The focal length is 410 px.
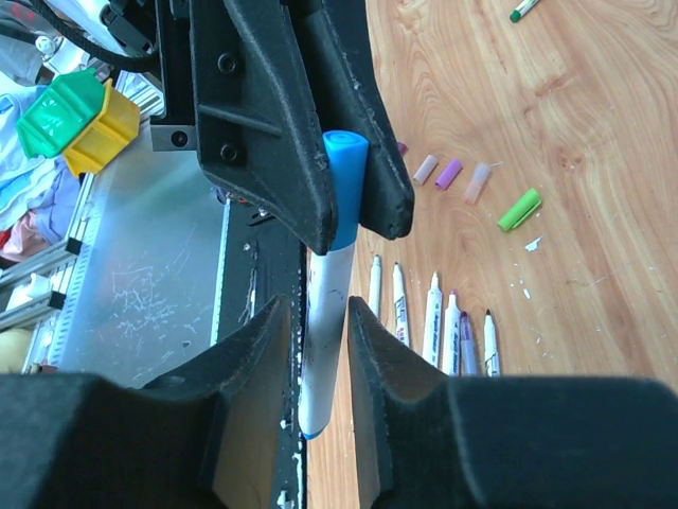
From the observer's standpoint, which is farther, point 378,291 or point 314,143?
point 378,291

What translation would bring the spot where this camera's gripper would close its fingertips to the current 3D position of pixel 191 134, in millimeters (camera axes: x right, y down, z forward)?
(-48, -64, 5)

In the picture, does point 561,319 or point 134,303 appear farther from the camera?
point 134,303

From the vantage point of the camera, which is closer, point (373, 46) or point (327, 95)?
point (327, 95)

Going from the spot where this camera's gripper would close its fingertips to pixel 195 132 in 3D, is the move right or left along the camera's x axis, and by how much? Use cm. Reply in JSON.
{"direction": "left", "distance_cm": 4.6}

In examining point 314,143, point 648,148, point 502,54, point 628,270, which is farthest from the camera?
point 502,54

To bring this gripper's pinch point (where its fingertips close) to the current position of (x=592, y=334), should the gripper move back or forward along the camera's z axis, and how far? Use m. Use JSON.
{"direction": "forward", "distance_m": 0.142}

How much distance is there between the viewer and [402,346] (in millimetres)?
97

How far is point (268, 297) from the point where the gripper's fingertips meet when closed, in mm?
331

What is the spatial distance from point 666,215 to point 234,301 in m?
0.421

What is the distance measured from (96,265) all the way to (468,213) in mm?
637

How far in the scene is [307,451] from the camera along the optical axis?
369 mm

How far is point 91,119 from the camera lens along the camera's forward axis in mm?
777

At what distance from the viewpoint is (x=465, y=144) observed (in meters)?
0.416

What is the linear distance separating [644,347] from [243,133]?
29.1 centimetres

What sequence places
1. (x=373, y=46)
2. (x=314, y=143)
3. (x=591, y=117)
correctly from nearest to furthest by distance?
(x=314, y=143) < (x=591, y=117) < (x=373, y=46)

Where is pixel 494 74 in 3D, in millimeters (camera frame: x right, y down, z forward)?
(168, -188, 434)

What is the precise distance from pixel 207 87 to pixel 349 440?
31.1 cm

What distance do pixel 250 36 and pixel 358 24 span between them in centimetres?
3.2

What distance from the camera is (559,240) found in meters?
0.330

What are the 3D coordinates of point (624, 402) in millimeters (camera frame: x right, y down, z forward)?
(23, 12, 33)

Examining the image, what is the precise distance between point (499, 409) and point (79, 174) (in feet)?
3.347

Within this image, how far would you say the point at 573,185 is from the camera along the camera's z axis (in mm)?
342

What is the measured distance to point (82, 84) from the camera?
30.93 inches

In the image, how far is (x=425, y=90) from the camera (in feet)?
1.571

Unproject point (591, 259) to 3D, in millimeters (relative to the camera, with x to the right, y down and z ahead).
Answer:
(195, 6, 311)

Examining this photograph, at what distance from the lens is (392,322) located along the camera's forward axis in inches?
14.84
